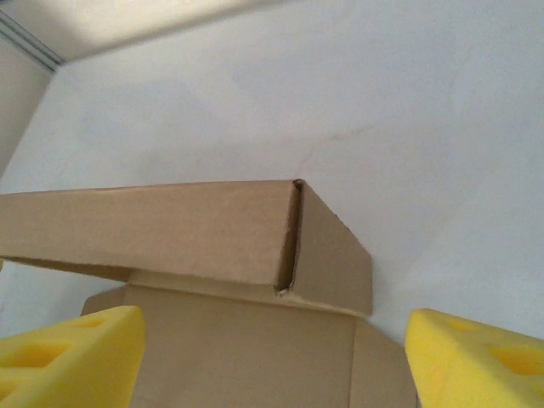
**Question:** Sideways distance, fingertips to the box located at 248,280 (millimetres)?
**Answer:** Approximately 11mm to the left.

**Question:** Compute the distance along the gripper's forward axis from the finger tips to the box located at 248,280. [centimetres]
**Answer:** Still 4.3cm.

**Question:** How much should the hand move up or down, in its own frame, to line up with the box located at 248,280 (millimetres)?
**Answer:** You'd move 20mm down.

